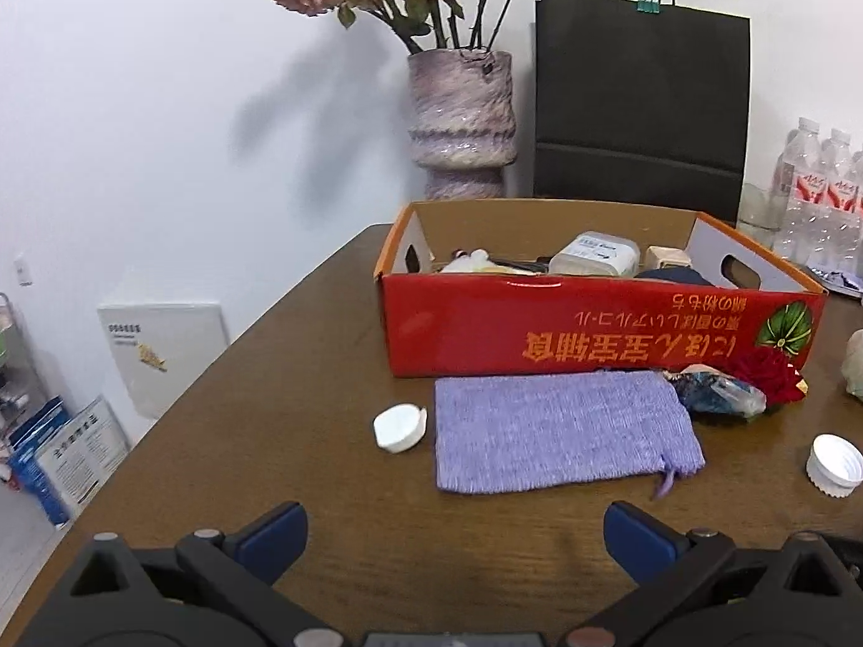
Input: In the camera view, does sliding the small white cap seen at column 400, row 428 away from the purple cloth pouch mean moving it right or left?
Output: Left.
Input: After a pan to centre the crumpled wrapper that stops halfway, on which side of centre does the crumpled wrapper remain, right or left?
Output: Right.
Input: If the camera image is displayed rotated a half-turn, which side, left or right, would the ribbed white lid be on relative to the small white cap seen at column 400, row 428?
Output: Left.
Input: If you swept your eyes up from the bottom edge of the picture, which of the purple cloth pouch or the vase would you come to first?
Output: The purple cloth pouch.
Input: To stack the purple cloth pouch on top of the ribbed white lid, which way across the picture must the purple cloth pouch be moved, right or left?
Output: Right.
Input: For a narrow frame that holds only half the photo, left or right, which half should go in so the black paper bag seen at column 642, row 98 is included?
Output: Right.
